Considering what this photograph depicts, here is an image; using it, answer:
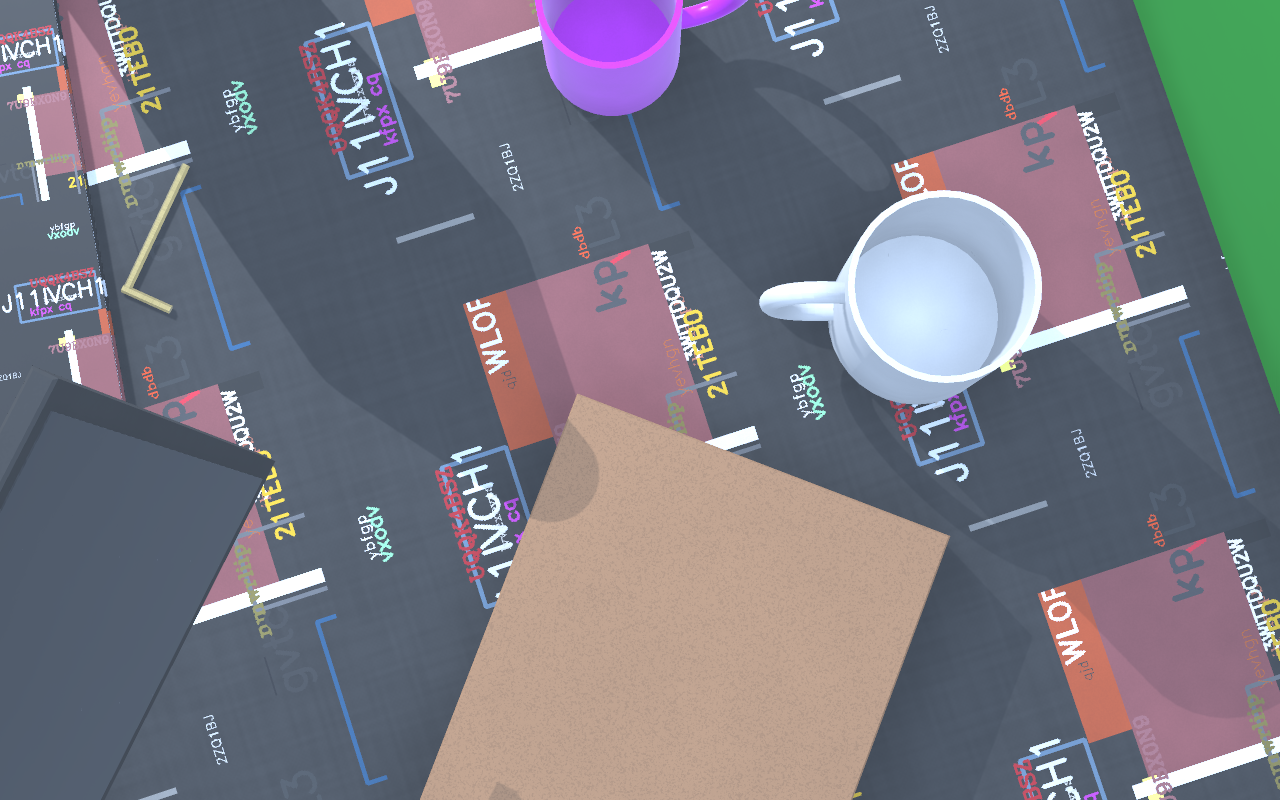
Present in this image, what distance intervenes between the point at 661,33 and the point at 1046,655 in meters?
0.359

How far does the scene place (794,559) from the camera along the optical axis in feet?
3.540

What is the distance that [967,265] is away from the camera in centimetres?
112.4

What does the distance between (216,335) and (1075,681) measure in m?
0.453

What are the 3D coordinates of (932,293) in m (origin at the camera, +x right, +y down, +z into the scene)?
(0.144, -0.052, 1.123)

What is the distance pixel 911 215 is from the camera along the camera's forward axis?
1060mm

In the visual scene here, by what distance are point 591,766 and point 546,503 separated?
125 millimetres

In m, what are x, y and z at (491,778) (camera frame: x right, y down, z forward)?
(-0.070, 0.177, 1.070)

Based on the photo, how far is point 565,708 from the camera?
107.3cm

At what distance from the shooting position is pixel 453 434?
44.15 inches

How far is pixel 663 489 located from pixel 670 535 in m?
0.022

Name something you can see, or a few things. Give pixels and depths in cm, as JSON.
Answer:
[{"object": "hex key", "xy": [149, 244], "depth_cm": 112.6}]

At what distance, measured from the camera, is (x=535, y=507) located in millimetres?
1081

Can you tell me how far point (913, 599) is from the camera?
107.7cm

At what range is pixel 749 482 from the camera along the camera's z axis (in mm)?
1082
